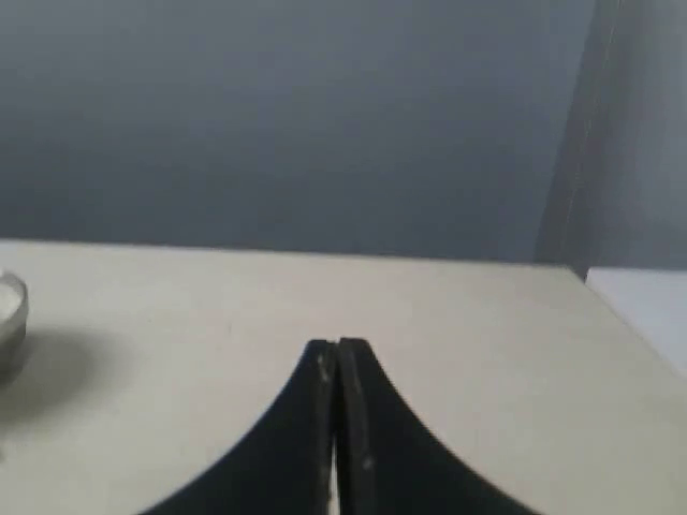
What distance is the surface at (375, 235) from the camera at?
Estimated at 98.2 centimetres.
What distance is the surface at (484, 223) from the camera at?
Estimated at 100.0 centimetres.
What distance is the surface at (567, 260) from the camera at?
Estimated at 104.8 centimetres.
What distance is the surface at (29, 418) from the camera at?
Estimated at 41.3 centimetres.
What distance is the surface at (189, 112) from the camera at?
Estimated at 87.7 centimetres.
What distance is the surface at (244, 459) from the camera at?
Estimated at 7.1 centimetres.
